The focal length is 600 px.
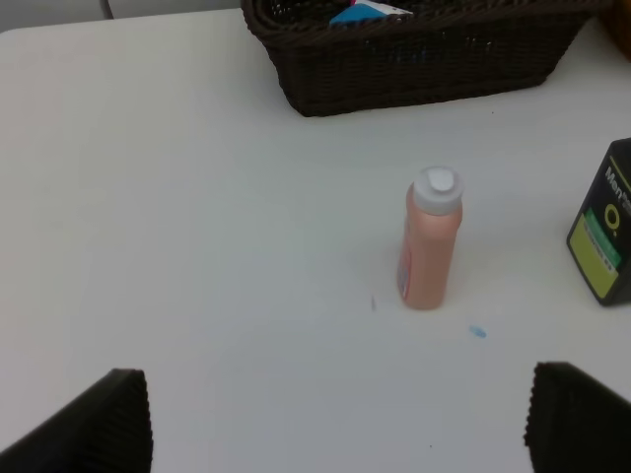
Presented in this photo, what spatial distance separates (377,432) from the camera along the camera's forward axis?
0.374 metres

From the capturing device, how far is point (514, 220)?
470 mm

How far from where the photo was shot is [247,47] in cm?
60.5

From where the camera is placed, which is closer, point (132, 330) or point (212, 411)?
point (212, 411)

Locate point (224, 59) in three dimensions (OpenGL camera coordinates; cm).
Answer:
(-9.6, 18.0, -59.5)

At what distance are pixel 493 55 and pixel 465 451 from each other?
324 millimetres

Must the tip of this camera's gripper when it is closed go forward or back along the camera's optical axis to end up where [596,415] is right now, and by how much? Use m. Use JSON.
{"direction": "back", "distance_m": 0.028}

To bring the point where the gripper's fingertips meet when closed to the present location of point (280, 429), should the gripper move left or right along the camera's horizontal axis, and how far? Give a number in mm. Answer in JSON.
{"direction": "left", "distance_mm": 29}

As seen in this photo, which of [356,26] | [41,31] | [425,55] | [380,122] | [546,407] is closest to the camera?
[546,407]

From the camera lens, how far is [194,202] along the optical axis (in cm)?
48.8

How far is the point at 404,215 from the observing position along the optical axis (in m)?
0.475

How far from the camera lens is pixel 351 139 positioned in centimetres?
52.6

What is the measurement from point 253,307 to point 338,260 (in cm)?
7.3

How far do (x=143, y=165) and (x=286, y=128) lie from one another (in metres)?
0.128

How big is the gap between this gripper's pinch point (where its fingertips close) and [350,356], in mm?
285

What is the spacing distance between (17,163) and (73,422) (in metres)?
0.485

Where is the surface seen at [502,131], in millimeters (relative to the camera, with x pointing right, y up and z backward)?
(160, 96, -528)

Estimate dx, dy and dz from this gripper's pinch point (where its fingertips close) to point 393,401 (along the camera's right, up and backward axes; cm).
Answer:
(4.3, -7.3, -26.1)

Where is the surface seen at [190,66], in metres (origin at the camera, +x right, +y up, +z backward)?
(-0.128, 0.171, -0.590)

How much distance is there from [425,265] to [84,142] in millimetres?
331

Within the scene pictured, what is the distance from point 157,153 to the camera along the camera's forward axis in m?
0.522

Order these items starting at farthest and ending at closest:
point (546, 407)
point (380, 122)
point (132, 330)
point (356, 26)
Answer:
point (380, 122), point (356, 26), point (132, 330), point (546, 407)

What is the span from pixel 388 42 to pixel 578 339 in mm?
262

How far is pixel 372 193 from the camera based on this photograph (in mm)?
490

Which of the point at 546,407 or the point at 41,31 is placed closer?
the point at 546,407

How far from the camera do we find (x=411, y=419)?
0.378m

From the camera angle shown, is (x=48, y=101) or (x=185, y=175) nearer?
(x=185, y=175)
